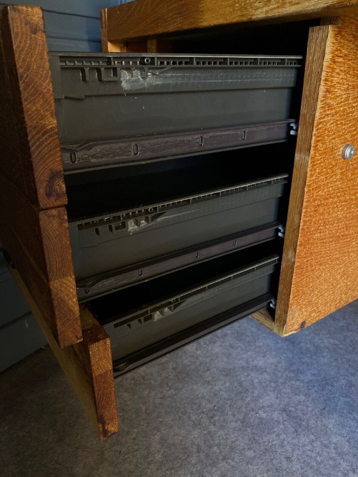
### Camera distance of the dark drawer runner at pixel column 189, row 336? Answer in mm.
901

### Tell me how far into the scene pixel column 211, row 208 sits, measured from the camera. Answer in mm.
852

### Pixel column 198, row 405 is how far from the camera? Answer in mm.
1159

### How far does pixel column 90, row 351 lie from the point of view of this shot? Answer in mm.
747

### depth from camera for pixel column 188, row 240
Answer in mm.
856

